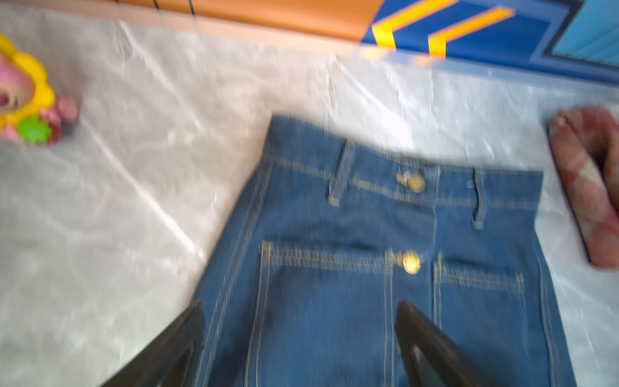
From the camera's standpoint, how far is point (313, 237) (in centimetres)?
19.8

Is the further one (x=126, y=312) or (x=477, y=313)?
(x=477, y=313)

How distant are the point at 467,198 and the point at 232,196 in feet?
0.833

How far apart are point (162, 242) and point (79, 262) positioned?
57mm

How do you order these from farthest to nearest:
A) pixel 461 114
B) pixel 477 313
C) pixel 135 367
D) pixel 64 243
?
pixel 461 114, pixel 477 313, pixel 64 243, pixel 135 367

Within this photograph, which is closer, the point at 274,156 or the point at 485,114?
the point at 274,156

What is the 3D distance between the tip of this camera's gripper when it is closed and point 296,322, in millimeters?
104

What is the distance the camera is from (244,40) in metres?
0.228

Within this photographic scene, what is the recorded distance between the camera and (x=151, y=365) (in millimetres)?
61

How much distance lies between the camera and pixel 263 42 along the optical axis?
233 mm

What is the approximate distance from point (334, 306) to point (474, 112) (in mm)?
292

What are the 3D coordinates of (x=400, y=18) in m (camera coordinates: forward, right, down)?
(0.257, 0.118, -0.190)

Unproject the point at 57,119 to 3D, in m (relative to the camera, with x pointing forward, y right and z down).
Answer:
(0.163, -0.184, -0.050)

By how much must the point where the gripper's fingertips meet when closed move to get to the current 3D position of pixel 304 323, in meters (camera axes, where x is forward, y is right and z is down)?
(0.091, 0.003, 0.056)

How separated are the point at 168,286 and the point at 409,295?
0.221m

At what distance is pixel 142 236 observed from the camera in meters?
0.178

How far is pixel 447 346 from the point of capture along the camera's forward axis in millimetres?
68

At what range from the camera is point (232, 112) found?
21.2 centimetres

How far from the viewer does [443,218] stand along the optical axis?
0.774 ft

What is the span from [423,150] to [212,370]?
28.8 centimetres

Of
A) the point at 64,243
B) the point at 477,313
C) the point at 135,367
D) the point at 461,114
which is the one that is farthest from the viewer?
the point at 461,114

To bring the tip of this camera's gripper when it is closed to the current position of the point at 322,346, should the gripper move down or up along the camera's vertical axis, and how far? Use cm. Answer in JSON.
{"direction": "down", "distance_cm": 7.6}

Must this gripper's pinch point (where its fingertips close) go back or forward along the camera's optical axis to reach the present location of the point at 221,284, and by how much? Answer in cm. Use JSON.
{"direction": "forward", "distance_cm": 7.7}

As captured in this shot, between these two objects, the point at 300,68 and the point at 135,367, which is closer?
the point at 135,367

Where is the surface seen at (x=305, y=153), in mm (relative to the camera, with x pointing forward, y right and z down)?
(193, 3, -30)

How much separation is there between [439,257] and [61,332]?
1.080ft

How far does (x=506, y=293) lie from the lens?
0.789 feet
